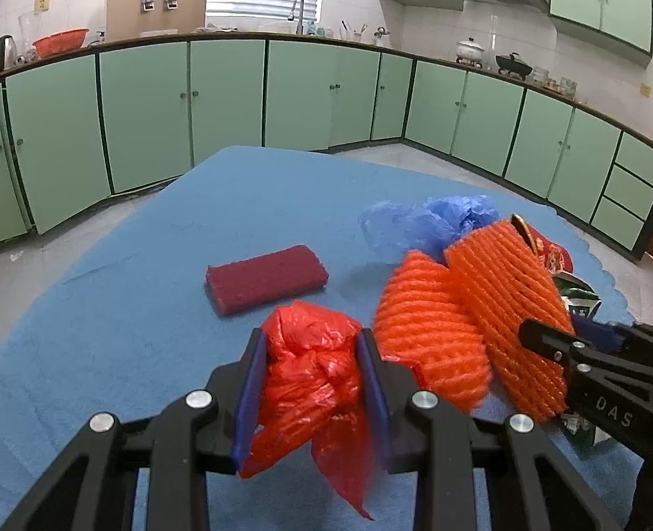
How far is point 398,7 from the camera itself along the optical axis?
2.381m

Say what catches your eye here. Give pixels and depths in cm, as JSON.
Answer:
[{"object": "crumpled red plastic bag", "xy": [310, 380], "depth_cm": 10.4}]

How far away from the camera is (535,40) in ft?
5.717

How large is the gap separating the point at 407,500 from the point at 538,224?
0.405 meters

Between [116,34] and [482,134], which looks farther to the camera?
[482,134]

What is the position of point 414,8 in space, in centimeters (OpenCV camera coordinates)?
(88.5, -247.1, 236.7)

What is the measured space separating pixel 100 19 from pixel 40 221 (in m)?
1.120

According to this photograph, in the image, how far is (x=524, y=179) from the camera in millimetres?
1932

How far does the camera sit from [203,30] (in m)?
1.275

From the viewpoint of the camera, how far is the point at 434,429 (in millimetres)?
68

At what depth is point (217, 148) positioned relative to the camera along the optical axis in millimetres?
1567

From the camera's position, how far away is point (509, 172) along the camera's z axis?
1994 mm

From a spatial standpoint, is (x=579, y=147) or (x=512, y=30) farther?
(x=512, y=30)

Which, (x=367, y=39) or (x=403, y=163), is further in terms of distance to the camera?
(x=367, y=39)

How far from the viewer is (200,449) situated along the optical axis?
0.063 meters

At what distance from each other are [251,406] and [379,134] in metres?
2.554

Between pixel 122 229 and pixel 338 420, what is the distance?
0.964ft

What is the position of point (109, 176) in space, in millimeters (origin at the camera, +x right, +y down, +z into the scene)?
(-995, -410, 1232)
